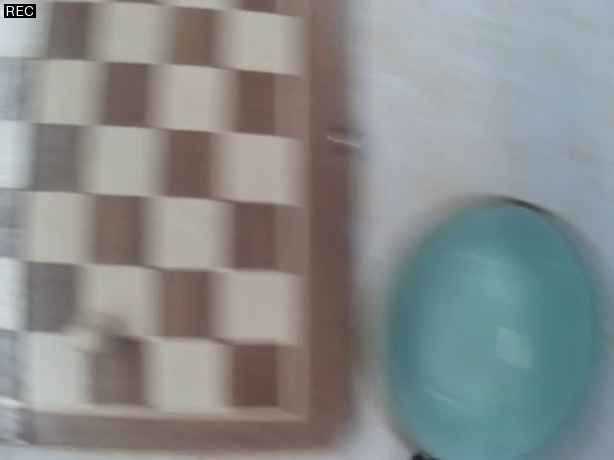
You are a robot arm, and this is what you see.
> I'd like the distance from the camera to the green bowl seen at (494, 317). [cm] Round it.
I'd estimate 23 cm.
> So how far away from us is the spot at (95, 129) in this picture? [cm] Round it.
About 20 cm.
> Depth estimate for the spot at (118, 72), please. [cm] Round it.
I'd say 21 cm.
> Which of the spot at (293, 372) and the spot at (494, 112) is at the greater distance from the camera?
The spot at (494, 112) lies farther out.
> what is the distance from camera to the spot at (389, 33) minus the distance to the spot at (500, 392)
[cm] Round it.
The spot at (389, 33) is farther by 4 cm.
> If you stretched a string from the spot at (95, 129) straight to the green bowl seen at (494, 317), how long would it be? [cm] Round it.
I'd say 21 cm.
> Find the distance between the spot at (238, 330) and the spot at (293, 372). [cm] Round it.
Close to 3 cm.
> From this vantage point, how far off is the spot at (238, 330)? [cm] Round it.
21 cm, roughly.
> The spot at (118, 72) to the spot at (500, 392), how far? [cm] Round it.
It comes to 23 cm.
